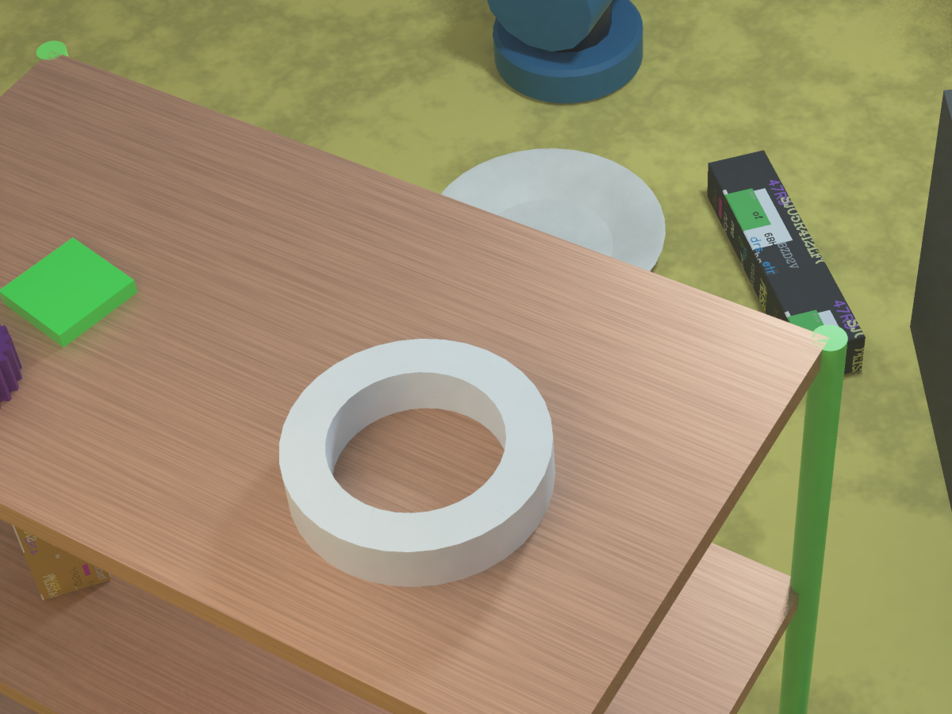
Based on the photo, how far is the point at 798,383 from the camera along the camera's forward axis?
85.5 cm

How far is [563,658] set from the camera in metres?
0.769

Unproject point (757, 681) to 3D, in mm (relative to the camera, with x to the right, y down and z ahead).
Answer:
(174, 201, 1207)

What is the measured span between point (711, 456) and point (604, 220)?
26.24 inches

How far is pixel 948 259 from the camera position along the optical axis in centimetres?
124.6

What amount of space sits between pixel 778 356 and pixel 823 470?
0.291ft

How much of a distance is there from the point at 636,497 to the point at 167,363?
0.226 meters

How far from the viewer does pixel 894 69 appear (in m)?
1.580

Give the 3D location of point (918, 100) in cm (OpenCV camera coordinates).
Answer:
(35.1, -20.4, 155.3)

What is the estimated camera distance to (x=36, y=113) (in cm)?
101.2

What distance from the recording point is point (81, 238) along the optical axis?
3.108ft

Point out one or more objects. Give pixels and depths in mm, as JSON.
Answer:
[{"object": "tile", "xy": [68, 292], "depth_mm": 912}]

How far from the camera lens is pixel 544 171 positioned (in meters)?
1.508

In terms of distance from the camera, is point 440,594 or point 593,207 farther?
point 593,207

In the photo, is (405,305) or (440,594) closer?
(440,594)

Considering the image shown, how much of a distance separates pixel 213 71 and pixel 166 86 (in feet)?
0.135

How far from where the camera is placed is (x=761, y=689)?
47.39 inches
